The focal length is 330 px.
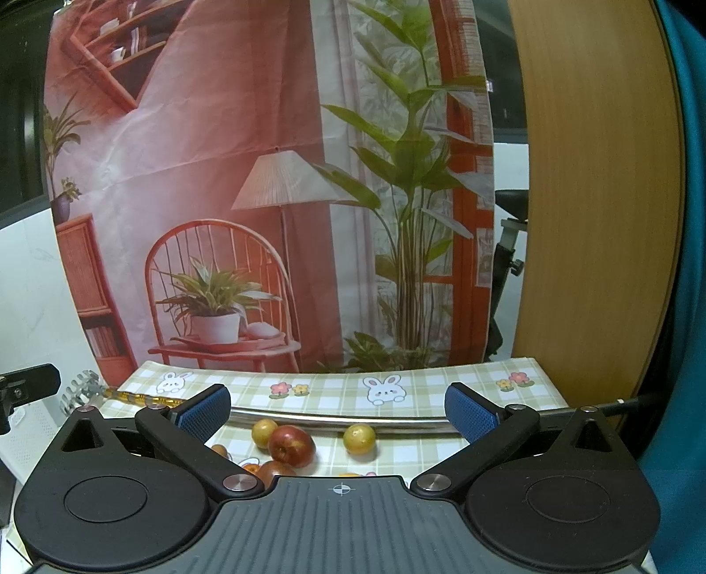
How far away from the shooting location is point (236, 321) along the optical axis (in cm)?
86.0

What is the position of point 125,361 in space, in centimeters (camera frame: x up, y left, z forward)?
(-17.3, 71.5, 93.1)

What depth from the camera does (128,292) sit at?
0.835 metres

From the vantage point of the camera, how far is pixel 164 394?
25.23 inches

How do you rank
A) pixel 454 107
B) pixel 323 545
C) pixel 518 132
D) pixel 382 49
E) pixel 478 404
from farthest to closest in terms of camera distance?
pixel 518 132 → pixel 454 107 → pixel 382 49 → pixel 478 404 → pixel 323 545

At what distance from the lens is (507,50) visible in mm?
1001

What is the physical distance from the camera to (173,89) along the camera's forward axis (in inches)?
23.98

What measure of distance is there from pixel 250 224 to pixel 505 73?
1.318m

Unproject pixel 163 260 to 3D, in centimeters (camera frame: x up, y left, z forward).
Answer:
(13.1, 47.5, 79.3)

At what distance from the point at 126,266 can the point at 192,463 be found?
3.120ft

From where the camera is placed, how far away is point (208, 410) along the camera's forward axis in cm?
11.0

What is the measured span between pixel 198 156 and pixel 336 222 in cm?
37.4

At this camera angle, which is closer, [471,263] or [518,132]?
[471,263]

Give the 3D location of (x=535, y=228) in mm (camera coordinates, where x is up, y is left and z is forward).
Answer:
(163, -393, 569)

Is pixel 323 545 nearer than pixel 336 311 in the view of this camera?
Yes

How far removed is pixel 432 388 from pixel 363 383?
137mm

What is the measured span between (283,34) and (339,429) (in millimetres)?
833

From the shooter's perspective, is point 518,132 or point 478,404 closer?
point 478,404

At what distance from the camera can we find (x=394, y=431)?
498 millimetres

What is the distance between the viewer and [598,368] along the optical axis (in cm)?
49.4

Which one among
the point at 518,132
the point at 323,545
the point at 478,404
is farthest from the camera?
the point at 518,132

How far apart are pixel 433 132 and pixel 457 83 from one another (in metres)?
0.146

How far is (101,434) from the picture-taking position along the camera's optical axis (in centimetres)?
6.3
